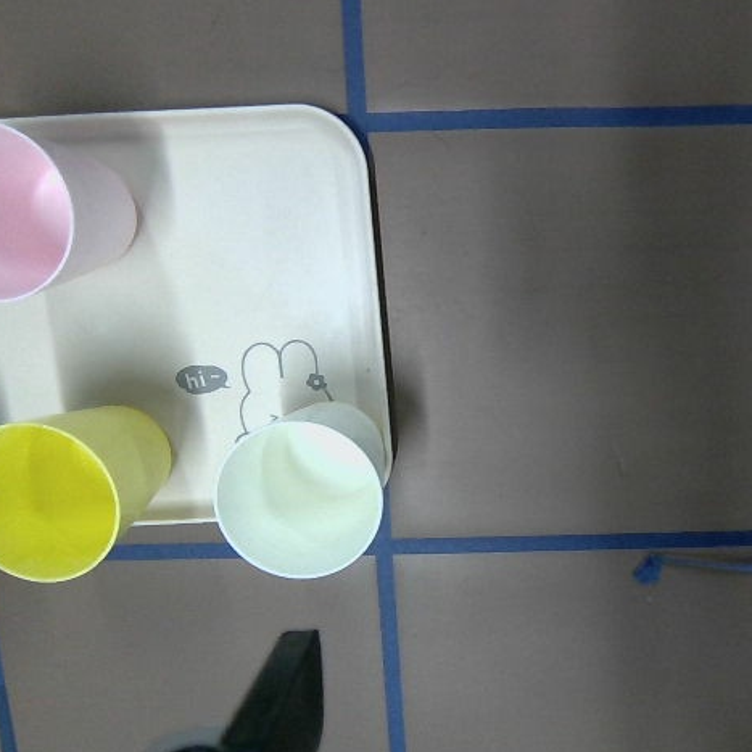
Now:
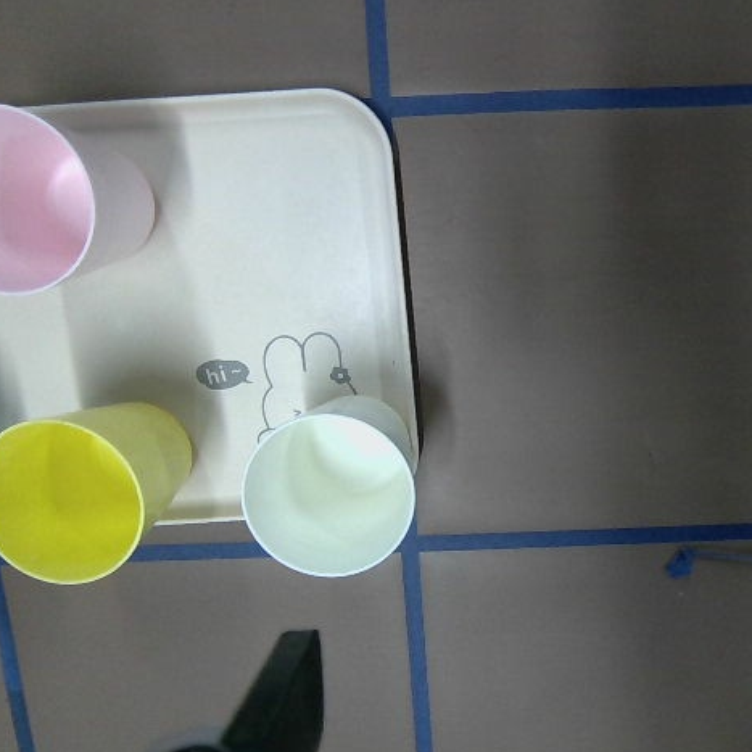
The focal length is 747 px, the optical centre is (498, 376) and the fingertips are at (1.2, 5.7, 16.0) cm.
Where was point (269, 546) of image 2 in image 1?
[241, 548]
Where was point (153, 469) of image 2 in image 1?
[131, 471]
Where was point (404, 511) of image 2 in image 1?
[374, 516]
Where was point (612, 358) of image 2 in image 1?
[583, 368]
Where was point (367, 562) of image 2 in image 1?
[338, 565]
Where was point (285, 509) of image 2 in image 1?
[259, 512]
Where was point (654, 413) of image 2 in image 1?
[623, 422]
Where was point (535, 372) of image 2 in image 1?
[507, 381]
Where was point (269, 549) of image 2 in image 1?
[241, 551]
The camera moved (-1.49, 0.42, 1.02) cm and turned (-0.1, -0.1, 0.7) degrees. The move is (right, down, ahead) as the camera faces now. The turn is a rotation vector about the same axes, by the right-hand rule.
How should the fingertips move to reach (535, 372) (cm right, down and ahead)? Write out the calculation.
In image 1: (507, 381)
Lens distortion: small
Corrected for the turn = (507, 381) rotated by (0.1, 0.1, -0.7) degrees = (508, 380)
Shift in x = 508 - 535 = -27 px
Pixels from centre = 508 - 498 = 10 px
Depth = (focal length * move right - pixels from centre * move ahead) / shift = (747 * (-1.49) - 10 * 1.02) / (-27) = (-1113.03 - 10.2) / (-27) = -1123.23 / (-27) = 41.6 cm
Right of the camera = (x - centre x) * depth / focal length = (535 - 498) * 41.6 / 747 = 2.1 cm
Down from the camera = (y - centre y) * depth / focal length = (372 - 376) * 41.6 / 747 = -0.2 cm
Offset = (right, down, depth) - fingertips = (2.1, -0.2, 41.6) - (1.2, 5.7, 16.0) = (0.9, -5.9, 25.6) cm
Would the fingertips close on that exact spot? no
